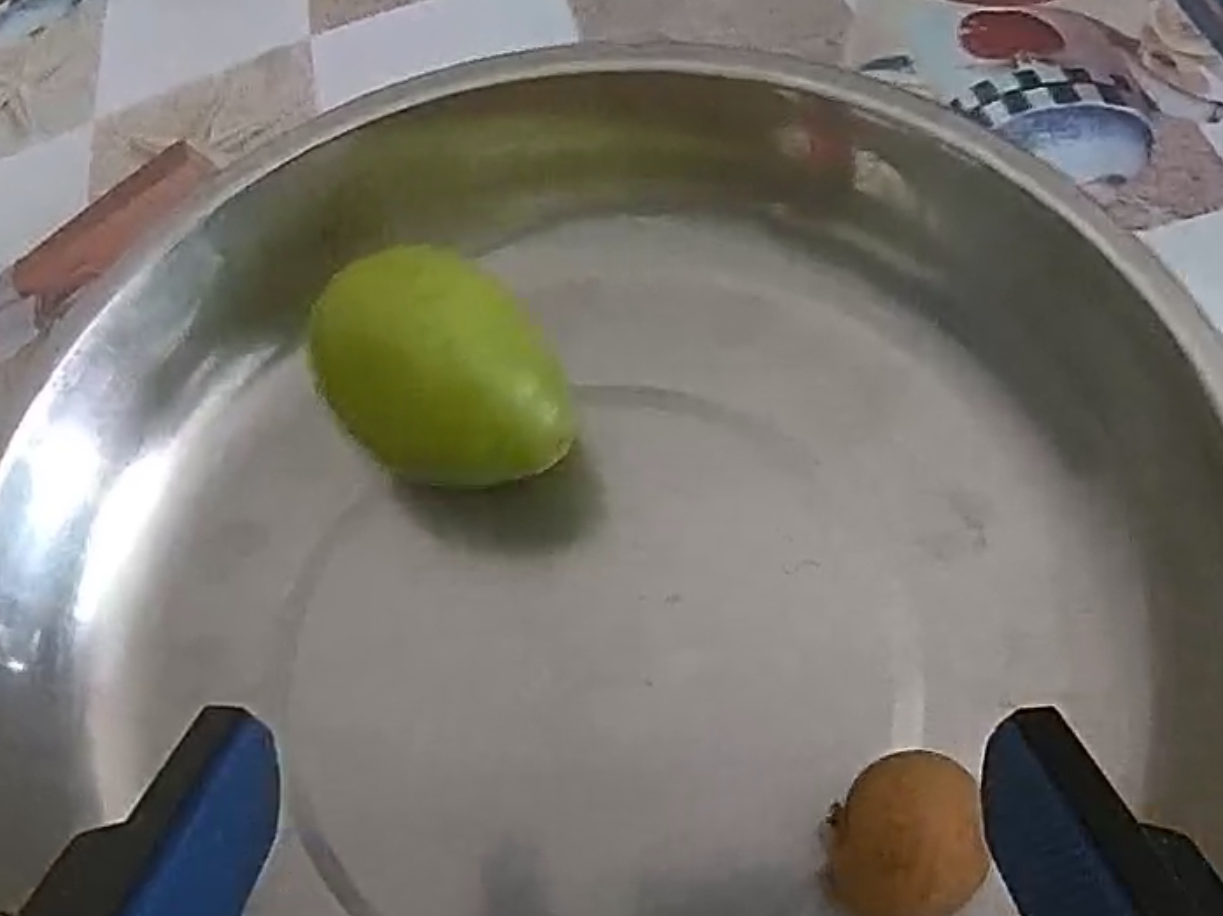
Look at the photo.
To find the small brown fruit at 904,834 in a copy of this photo rotated 180 degrees, should you look on the left or right? Format: JSON
Answer: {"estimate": "left"}
Nudge the green fruit at 437,366 a little leftward in the picture: are the small brown fruit at 904,834 and the green fruit at 437,366 then closer together or further apart? Format: JSON
Answer: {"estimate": "further apart"}
If the picture were flipped upside down, would the green fruit at 437,366 be above the small brown fruit at 904,834? Format: JSON
Answer: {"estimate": "no"}
